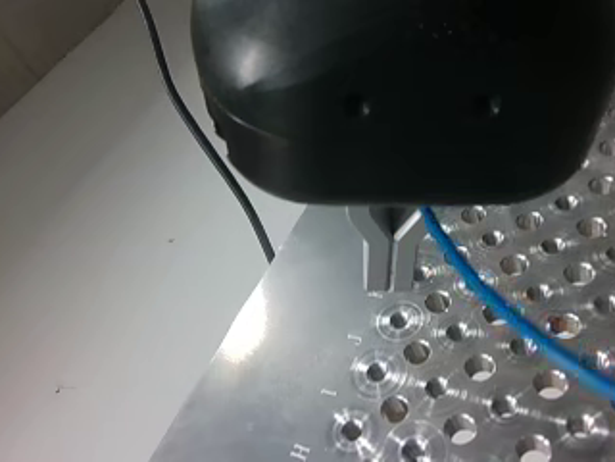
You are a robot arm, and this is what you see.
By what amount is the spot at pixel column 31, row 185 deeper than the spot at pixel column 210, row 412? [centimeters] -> 156.9 centimetres
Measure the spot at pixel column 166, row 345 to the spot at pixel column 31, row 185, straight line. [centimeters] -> 88.4 centimetres
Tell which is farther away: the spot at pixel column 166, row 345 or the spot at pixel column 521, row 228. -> the spot at pixel column 166, row 345
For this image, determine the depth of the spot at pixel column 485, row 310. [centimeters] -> 18.4 centimetres
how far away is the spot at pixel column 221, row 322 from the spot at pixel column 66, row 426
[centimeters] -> 33.2 centimetres
